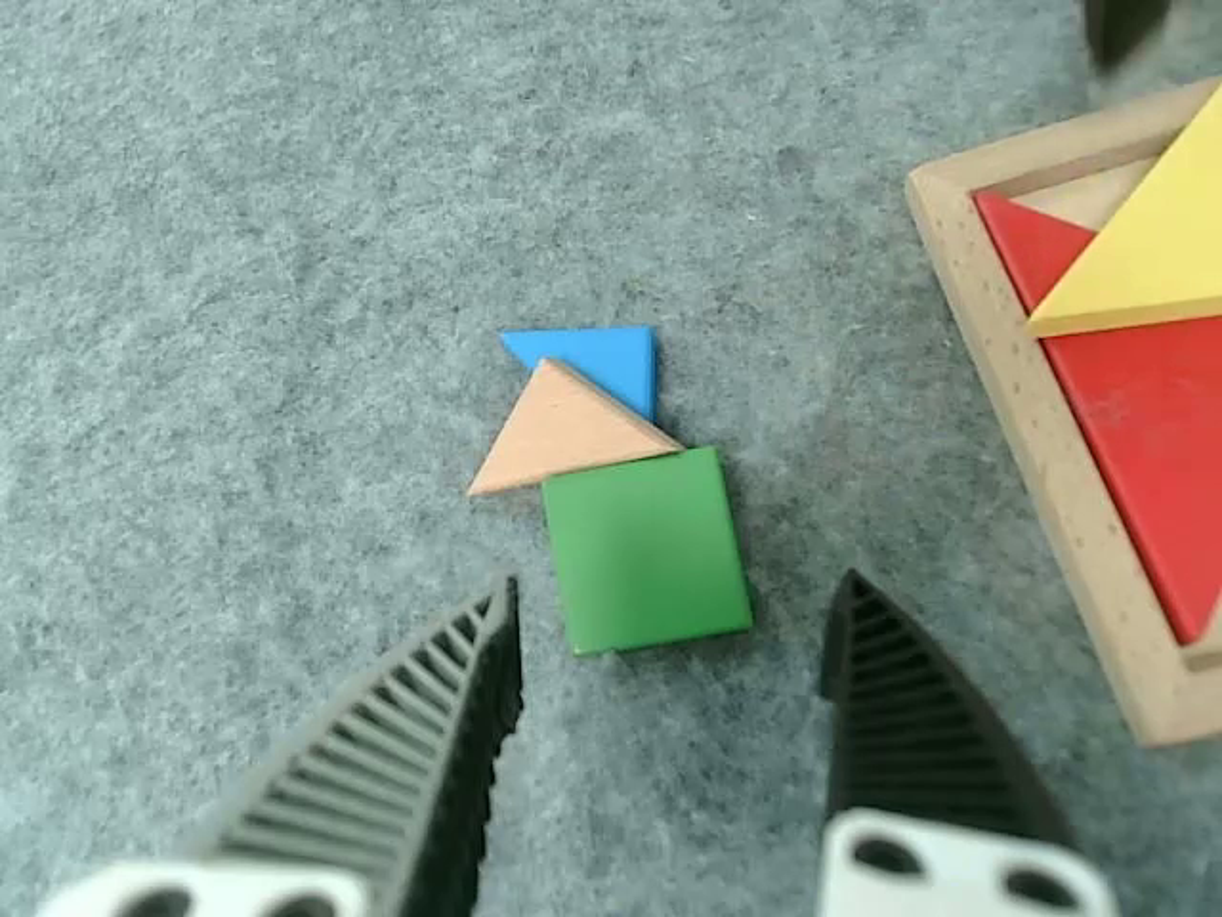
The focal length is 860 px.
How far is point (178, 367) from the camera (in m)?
0.195
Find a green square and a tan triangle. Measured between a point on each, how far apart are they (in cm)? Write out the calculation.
Green square: pixel (642, 530), depth ≈ 15.0 cm
Tan triangle: pixel (566, 425), depth ≈ 15.6 cm
Gap in the image plane ≈ 2.3 cm
Depth gap = 15.6 - 15.0 = 0.6 cm
Total distance = √(gap in the image plane² + depth gap²) = √(2.3² + 0.6²) = 2.4 cm
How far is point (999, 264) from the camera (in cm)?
16.0
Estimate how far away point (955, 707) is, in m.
0.093
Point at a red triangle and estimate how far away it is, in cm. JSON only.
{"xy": [1142, 386], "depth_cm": 14.9}
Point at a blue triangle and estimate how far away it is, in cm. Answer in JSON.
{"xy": [613, 358], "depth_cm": 16.6}
